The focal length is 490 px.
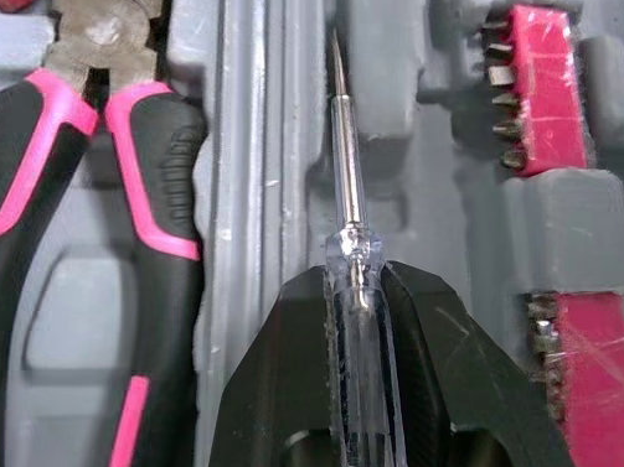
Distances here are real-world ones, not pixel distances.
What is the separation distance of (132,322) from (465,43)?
110 mm

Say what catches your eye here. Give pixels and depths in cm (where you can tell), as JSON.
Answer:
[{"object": "clear-handled screwdriver", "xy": [346, 307]}, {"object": "pink bit holders", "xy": [532, 71], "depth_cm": 12.2}]

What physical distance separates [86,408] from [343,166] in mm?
77

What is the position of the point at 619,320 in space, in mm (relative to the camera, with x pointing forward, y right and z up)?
(108, 69, -19)

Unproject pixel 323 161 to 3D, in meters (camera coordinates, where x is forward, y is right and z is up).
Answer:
(0.118, 0.003, 0.017)

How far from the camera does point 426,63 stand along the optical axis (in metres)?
0.122

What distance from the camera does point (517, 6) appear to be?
0.126 metres

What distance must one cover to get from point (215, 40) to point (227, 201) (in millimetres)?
42

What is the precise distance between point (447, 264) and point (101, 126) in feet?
0.305

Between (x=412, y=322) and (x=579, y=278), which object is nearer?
(x=412, y=322)

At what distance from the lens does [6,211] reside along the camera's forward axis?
4.08 inches

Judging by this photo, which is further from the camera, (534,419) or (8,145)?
(8,145)

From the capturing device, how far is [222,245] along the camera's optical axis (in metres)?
0.106

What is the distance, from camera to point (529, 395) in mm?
62

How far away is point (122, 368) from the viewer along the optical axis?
106mm

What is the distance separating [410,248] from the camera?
12.3cm

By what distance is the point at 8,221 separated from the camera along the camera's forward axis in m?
0.103

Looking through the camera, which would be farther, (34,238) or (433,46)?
(433,46)
